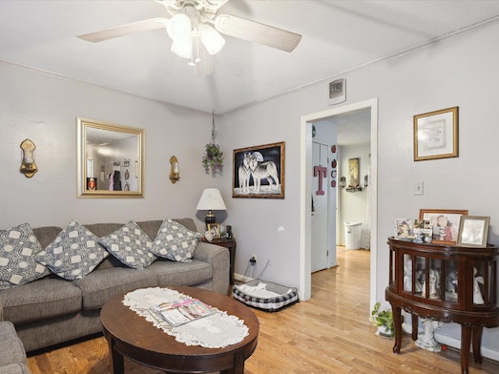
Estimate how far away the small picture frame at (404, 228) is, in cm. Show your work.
Edges: (404, 218), (404, 239)
Real size ≈ 16.6 cm
Size in pixels = 239 - 218 = 21 px
Focal length ≈ 290 px
Depth = focal length * real size / size in pixels = 290 * 16.6 / 21 = 229.2 cm
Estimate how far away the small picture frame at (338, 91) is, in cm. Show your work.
Edges: (337, 79), (337, 104)
Real size ≈ 25.9 cm
Size in pixels = 104 - 79 = 25 px
Depth = focal length * real size / size in pixels = 290 * 25.9 / 25 = 300.4 cm
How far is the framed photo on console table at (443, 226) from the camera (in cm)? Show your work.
Edges: (418, 214), (468, 214)
Real size ≈ 37.8 cm
Size in pixels = 468 - 418 = 50 px
Depth = focal length * real size / size in pixels = 290 * 37.8 / 50 = 219.2 cm
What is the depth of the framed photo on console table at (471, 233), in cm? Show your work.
Edges: (458, 232), (488, 231)
Real size ≈ 20.5 cm
Size in pixels = sqrt((488 - 458)^2 + (232 - 231)^2) = 30 px
Depth = focal length * real size / size in pixels = 290 * 20.5 / 30 = 198.2 cm
